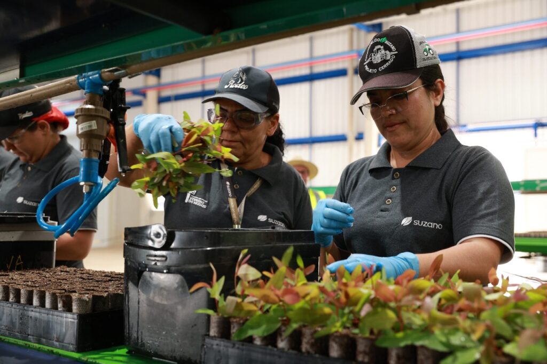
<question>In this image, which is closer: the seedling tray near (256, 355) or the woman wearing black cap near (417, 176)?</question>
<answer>I'd say the seedling tray.</answer>
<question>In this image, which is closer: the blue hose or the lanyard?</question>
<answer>I'd say the blue hose.</answer>
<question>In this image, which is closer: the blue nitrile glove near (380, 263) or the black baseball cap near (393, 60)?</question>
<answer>I'd say the blue nitrile glove.</answer>
